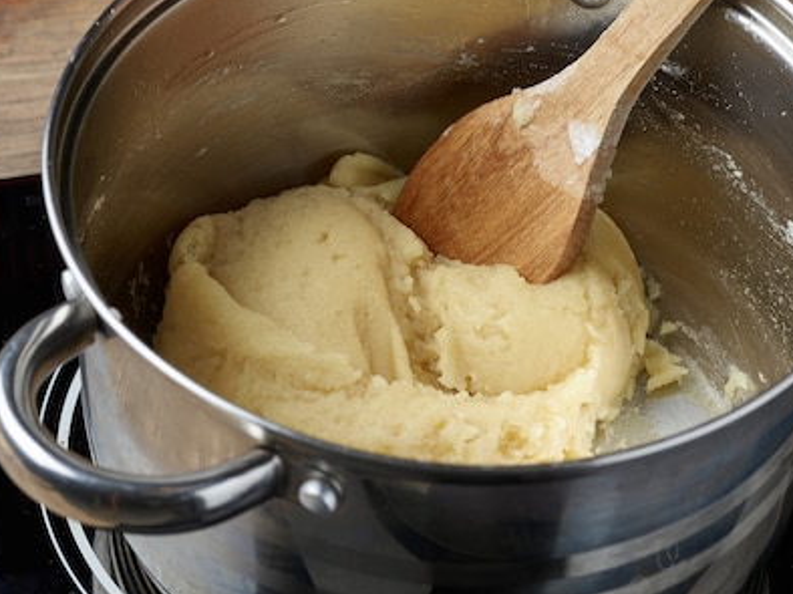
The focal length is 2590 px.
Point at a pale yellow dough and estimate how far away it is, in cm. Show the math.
Location: (401, 329)
Edge pixels: (172, 284), (635, 373)
Size in pixels = sqrt((635 - 172)^2 + (373 - 284)^2) = 471 px
Actual size: about 12.9 cm
Depth = focal length * actual size / size in pixels = 2590 * 12.9 / 471 = 70.9 cm
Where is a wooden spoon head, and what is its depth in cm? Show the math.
Location: (506, 188)
Edge pixels: (393, 210), (608, 168)
Size in pixels = sqrt((608 - 393)^2 + (210 - 168)^2) = 219 px
Actual size: about 6.0 cm
Depth = focal length * actual size / size in pixels = 2590 * 6.0 / 219 = 71.0 cm
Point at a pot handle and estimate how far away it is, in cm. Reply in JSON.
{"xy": [85, 476], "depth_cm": 55.4}
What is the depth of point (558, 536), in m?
0.571
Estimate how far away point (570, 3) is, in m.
0.710
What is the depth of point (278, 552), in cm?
58.6
